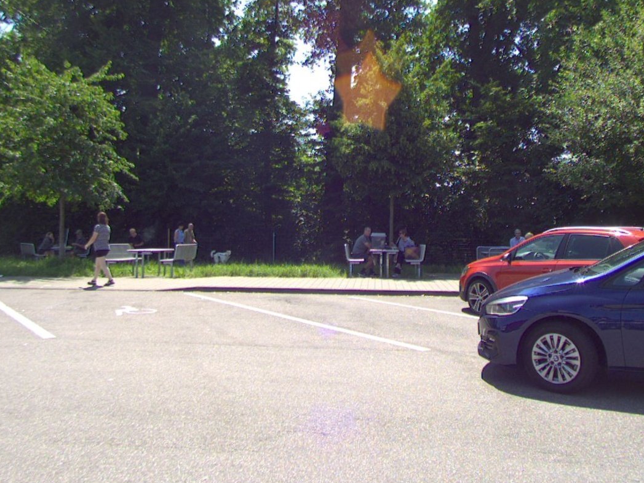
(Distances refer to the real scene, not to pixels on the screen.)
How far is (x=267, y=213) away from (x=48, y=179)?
44.6 feet

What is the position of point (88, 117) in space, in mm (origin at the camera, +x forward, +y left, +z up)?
(18779, 7240, 3711)

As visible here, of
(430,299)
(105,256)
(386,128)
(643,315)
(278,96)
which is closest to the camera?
(643,315)

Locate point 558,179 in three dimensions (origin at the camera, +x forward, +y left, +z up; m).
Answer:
(23.55, -9.12, 2.30)

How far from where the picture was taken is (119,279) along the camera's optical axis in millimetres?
15498

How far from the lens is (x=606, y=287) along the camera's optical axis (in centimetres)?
545

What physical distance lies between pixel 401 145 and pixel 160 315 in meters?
10.1

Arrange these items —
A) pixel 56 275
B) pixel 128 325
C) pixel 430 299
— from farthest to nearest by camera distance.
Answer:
pixel 56 275
pixel 430 299
pixel 128 325

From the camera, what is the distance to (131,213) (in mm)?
28992

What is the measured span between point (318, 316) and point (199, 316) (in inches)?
74.9

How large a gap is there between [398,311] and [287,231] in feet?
59.3

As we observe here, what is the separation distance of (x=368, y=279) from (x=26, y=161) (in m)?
10.5

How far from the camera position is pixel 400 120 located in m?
18.5

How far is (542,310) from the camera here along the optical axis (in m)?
5.61

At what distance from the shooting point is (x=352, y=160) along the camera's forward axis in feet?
60.6

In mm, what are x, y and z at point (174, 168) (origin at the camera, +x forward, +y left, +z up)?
(27448, 6674, 3172)

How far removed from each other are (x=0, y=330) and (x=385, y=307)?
606cm

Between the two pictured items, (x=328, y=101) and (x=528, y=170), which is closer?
(x=528, y=170)

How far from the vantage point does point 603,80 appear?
18061 mm

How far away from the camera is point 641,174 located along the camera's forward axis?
1720 cm

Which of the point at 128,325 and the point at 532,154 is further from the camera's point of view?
the point at 532,154

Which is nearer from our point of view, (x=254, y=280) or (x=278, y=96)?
(x=254, y=280)

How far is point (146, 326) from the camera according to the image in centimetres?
871
